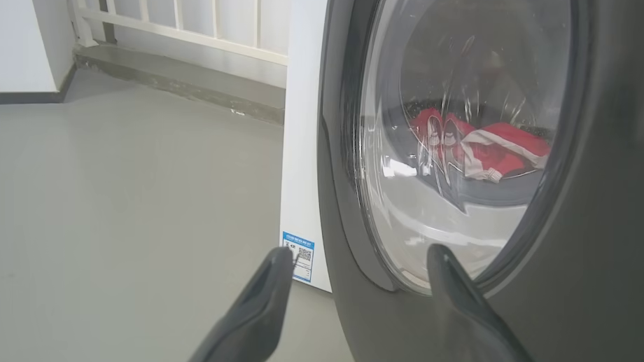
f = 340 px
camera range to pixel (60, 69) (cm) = 123.1
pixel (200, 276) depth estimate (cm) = 75.1
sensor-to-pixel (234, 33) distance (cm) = 122.1
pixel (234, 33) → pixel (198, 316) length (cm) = 94.4
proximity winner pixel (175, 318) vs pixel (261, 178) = pixel (175, 318)
